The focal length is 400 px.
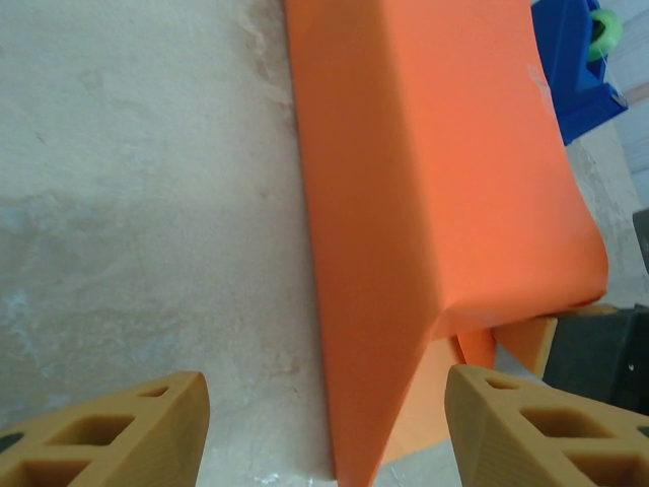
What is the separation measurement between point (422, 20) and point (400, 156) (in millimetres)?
71

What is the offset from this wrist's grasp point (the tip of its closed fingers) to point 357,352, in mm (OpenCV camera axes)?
(14, 10, 64)

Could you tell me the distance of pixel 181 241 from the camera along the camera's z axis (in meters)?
0.16

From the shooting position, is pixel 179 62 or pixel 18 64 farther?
pixel 179 62

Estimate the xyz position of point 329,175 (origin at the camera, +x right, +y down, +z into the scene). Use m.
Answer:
(0.004, -0.030, 0.178)

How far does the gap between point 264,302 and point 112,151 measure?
0.08 m

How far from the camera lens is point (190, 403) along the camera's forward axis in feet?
0.28

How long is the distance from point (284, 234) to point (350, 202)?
3.8 cm

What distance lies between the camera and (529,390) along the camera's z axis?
7.6 cm

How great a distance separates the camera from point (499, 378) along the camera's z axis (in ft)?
0.27

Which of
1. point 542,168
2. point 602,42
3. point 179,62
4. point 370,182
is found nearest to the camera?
point 370,182

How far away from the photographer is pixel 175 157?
16.4 cm

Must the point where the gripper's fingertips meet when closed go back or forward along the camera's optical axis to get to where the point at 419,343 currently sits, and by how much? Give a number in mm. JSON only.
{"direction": "forward", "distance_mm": 40}

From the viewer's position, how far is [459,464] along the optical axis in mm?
88

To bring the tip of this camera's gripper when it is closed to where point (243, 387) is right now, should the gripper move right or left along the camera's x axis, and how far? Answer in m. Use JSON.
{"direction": "left", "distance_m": 0.031}

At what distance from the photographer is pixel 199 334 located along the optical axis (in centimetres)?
15.1

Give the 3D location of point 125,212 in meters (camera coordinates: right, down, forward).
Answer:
(-0.073, -0.011, 0.146)

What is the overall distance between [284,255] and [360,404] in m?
0.07

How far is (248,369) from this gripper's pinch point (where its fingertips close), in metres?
0.07

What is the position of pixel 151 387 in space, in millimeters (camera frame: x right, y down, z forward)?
(-35, 31, 82)

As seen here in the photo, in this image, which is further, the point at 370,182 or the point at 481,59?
the point at 481,59

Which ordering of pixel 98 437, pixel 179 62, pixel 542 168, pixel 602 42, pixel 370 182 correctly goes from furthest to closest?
1. pixel 602 42
2. pixel 542 168
3. pixel 179 62
4. pixel 370 182
5. pixel 98 437

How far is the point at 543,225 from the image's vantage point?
7.19 inches

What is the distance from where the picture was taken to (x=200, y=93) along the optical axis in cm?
17.9

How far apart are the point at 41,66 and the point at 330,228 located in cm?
12.5

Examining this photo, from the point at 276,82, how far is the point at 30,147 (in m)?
0.12

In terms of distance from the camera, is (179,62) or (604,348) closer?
(179,62)
